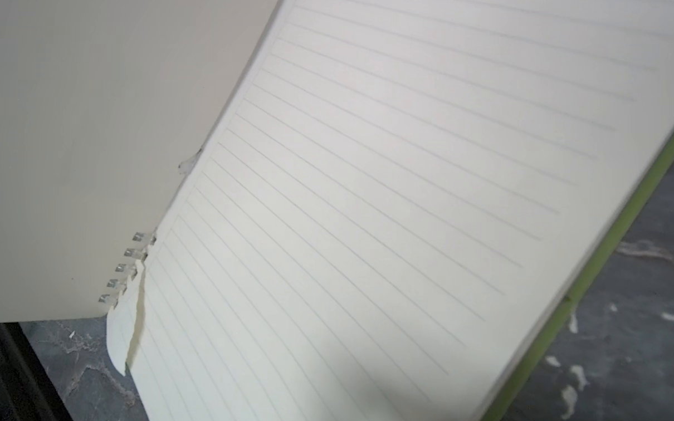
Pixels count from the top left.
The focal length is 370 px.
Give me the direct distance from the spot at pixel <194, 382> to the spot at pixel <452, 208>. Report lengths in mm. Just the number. 130
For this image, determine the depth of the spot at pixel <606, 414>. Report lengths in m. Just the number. 0.085
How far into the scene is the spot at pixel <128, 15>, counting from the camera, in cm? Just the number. 15.3
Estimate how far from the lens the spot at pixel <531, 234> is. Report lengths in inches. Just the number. 4.1
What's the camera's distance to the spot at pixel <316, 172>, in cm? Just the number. 15.3
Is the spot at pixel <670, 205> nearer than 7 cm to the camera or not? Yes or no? No
